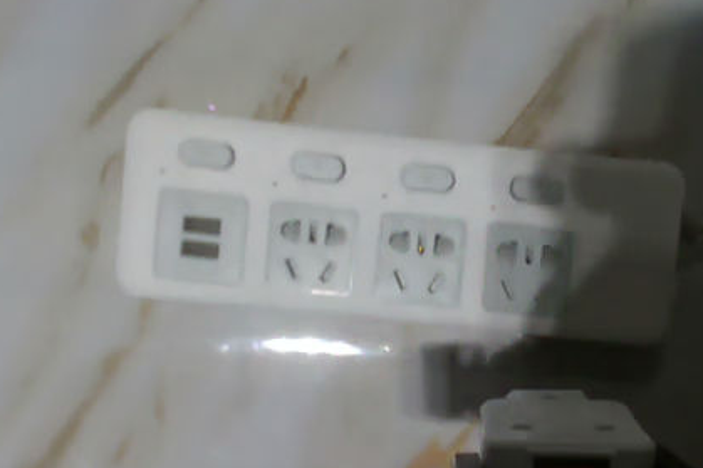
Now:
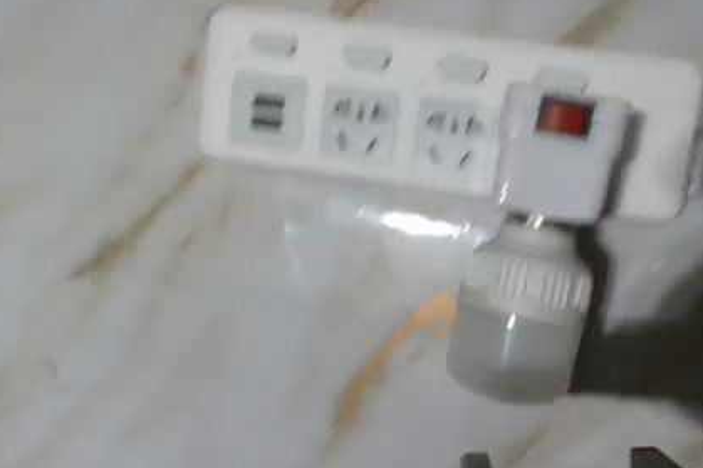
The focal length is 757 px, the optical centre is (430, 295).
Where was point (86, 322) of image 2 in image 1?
out of view
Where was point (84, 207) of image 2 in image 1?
out of view
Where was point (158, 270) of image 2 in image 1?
out of view
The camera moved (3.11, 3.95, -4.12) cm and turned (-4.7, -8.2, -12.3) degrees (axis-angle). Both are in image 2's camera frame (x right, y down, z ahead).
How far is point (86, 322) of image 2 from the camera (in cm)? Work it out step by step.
Match in image 1: out of view, so can't triangulate
Depth by eye ≈ 39.8 cm
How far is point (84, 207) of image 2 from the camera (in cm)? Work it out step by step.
Match in image 1: out of view, so can't triangulate
Depth by eye ≈ 39.0 cm
